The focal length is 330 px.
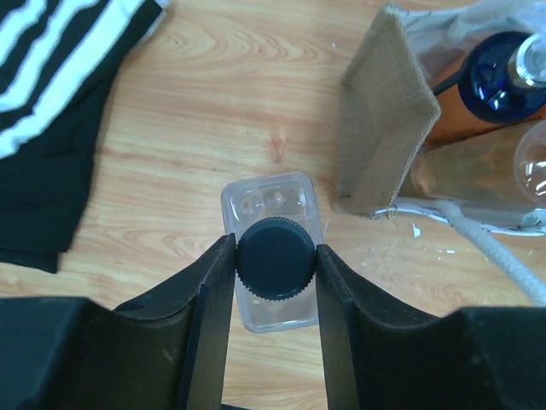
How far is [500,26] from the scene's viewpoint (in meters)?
0.196

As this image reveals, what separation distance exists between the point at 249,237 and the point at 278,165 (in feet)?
0.699

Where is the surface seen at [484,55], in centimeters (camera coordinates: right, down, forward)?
(12.6, -9.3, 20.1)

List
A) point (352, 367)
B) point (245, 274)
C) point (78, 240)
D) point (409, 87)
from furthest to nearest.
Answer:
point (78, 240)
point (409, 87)
point (245, 274)
point (352, 367)

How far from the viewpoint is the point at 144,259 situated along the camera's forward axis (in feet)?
1.164

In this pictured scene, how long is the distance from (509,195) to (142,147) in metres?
0.321

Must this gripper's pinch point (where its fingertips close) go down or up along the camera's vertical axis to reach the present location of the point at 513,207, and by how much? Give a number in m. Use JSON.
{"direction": "up", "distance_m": 0.019}

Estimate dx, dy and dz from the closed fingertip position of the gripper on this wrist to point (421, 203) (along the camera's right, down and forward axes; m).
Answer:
(0.089, -0.021, 0.056)

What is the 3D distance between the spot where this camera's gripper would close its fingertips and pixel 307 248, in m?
0.018

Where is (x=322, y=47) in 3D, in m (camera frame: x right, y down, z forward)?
(0.044, -0.162, 0.334)

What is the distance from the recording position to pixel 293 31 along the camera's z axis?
0.334 meters

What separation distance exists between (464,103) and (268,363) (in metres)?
0.306

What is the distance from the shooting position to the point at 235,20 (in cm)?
33.5

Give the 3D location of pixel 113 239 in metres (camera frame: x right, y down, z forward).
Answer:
(-0.176, 0.034, 0.354)

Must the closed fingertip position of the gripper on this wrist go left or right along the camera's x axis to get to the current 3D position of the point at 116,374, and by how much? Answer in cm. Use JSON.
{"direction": "left", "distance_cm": 2.1}

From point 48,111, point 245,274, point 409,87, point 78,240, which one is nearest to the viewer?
point 245,274

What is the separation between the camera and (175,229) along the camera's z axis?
352mm

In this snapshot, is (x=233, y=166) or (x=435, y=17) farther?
(x=233, y=166)

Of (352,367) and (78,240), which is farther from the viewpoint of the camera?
(78,240)

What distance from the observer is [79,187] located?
336 mm

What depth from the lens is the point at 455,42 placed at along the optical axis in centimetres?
21.4

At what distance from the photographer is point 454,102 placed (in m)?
0.223

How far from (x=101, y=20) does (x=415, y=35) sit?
0.267 metres

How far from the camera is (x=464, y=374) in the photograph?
3.4cm

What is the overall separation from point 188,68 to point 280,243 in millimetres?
272

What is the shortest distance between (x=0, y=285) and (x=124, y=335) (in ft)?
1.409
